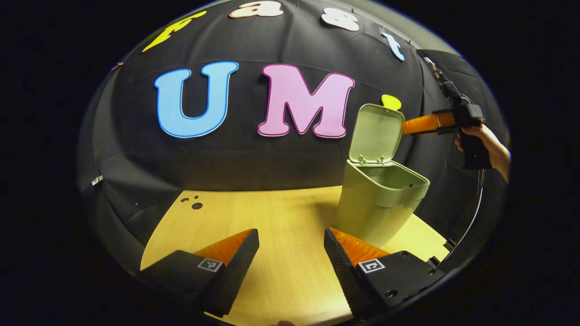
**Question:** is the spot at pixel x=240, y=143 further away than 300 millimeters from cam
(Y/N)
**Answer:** Y

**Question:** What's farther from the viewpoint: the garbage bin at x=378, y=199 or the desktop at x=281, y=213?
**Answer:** desktop

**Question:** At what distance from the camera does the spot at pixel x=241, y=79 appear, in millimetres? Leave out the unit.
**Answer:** 375

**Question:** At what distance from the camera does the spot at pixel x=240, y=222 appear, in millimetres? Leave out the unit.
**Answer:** 470

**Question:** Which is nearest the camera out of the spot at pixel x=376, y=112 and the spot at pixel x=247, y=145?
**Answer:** spot at pixel x=376, y=112

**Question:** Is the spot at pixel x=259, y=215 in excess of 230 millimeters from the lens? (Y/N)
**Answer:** Y

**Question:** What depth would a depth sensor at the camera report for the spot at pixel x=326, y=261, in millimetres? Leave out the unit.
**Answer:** 332

